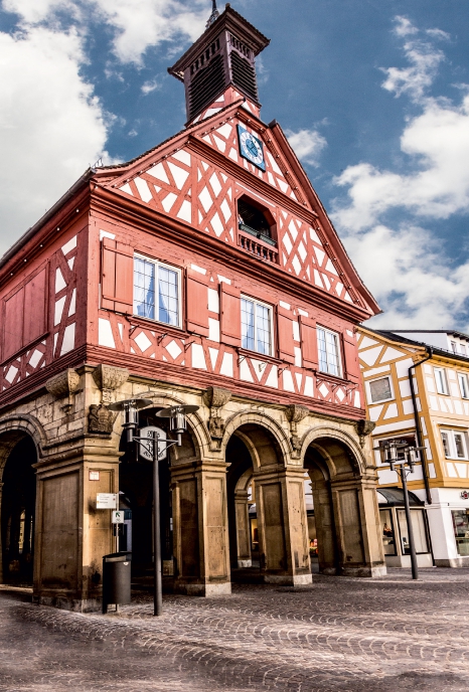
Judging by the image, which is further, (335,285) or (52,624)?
(335,285)

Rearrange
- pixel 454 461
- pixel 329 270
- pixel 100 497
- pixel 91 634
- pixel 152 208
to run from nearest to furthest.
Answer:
pixel 91 634, pixel 100 497, pixel 152 208, pixel 329 270, pixel 454 461

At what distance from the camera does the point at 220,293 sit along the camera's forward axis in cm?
1447

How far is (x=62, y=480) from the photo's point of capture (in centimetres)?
1131

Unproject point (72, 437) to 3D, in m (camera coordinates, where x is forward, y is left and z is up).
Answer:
(11.15, 2.93, -1.65)

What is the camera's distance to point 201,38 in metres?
20.4

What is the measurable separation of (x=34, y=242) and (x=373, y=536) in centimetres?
1171

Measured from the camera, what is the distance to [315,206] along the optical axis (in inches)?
737

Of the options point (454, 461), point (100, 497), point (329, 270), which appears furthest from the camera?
point (454, 461)

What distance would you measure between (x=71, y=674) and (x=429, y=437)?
20.7 m

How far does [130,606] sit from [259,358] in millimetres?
6475

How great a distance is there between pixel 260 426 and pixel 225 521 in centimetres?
276

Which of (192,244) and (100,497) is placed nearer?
(100,497)

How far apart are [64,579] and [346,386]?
9827 mm

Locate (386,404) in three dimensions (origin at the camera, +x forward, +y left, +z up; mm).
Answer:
(26442, -6569, -2527)

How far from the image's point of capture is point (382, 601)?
36.1 feet

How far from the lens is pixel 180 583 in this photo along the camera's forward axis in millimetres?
12779

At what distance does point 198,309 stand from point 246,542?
11.4m

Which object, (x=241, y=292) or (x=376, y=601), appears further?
(x=241, y=292)

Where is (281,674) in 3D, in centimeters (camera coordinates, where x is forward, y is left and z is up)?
(593, -45, -312)

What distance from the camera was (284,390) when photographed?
1546 centimetres

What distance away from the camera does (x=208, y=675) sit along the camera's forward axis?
592cm

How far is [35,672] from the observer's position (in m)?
6.01
